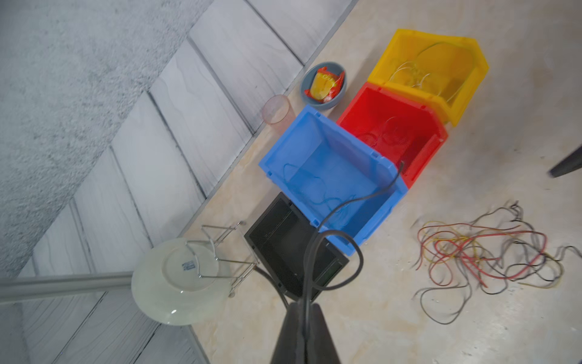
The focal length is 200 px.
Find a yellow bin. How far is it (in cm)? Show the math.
Pixel: (433, 67)
Edges: (389, 42), (475, 90)
Size in pixels = √((475 − 389)² + (90 − 42)²) = 98 px
Actual size ≈ 18.0 cm
Distance = focal length × actual size / size in pixels = 200 × 18.0 / 98 = 36.7 cm
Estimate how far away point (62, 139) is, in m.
0.32
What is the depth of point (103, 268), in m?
0.46
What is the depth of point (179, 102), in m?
0.41
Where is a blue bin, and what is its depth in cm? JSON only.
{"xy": [326, 170], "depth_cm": 46.6}
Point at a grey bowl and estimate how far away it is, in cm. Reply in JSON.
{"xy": [334, 67], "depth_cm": 48.5}
